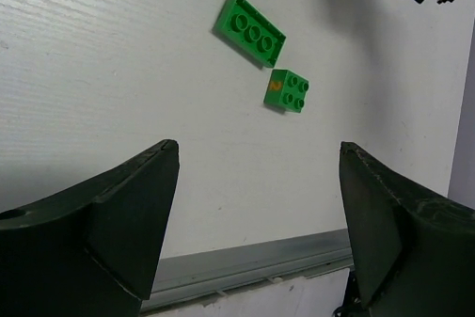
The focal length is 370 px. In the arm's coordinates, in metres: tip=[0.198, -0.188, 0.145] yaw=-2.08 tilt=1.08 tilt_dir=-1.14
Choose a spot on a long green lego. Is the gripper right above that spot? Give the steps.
Long green lego: at (241, 23)
Where the gripper would land: (112, 119)
Offset right in the image ≈ 0.102 m
Offset up in the image ≈ 0.070 m
Image right, in the arm's axes = (cos(yaw), sin(yaw)) = (cos(-2.08), sin(-2.08)) = (-0.487, -0.873)
Image up, in the arm's axes = (-sin(yaw), cos(yaw)) = (0.873, -0.487)
Move = offset right × image right + offset up × image up = 0.102 × (-0.487, -0.873) + 0.070 × (0.873, -0.487) = (0.011, -0.123) m
Goal = tip + move = (0.198, -0.188) + (0.011, -0.123) = (0.209, -0.311) m
Distance to move = √(0.011² + (-0.123)²) = 0.123 m
Lined up (within 0.02 m)? 0.123 ≥ 0.02, so no
